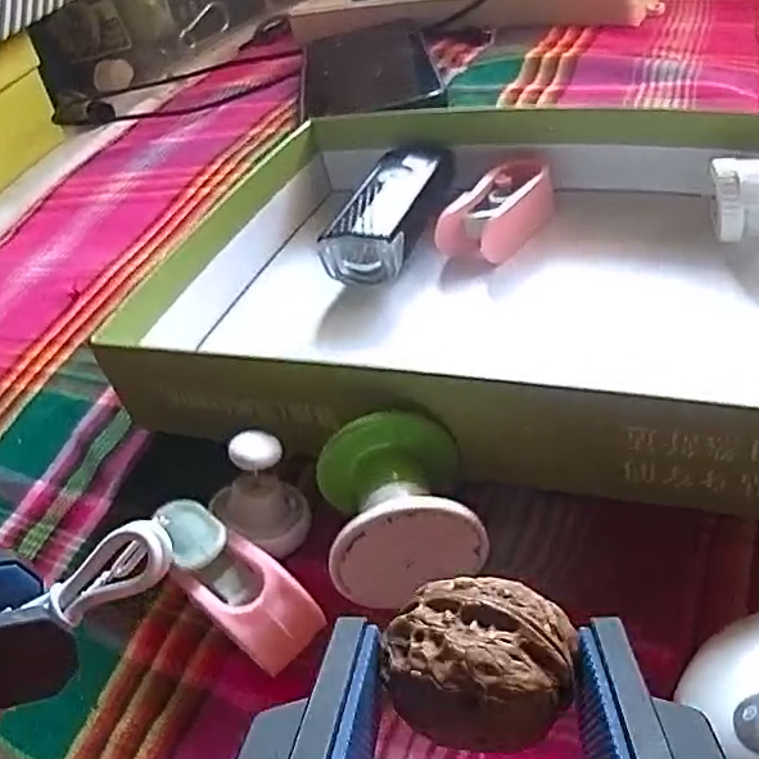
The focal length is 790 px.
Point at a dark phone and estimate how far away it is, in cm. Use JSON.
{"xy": [370, 68], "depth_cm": 40.2}
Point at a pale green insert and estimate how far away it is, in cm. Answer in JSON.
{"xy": [193, 534], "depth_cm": 17.2}
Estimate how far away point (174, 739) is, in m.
0.161
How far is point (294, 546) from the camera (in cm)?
18.5
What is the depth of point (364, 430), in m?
0.173
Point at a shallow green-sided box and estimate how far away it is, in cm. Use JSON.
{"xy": [733, 456], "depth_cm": 15.9}
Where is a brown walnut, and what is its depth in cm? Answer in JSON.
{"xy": [477, 662], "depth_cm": 10.5}
